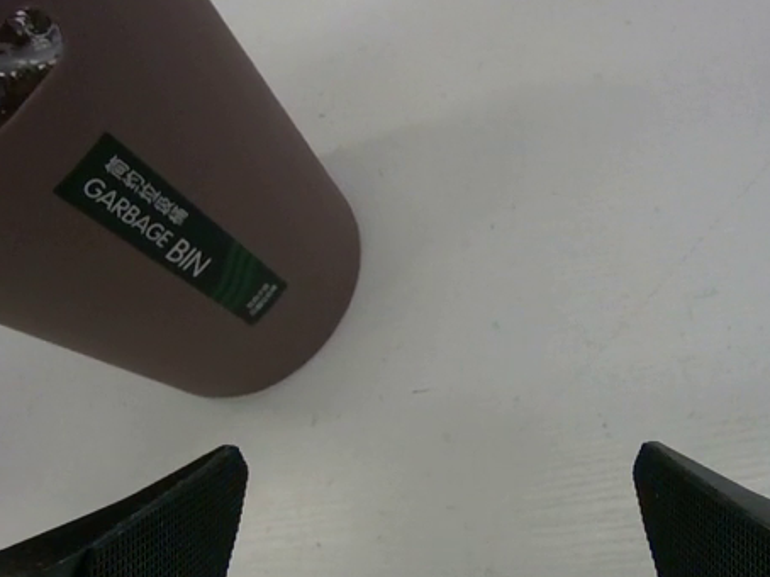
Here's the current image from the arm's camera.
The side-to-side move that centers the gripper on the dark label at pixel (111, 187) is 114 mm to the left.
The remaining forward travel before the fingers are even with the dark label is 112 mm.
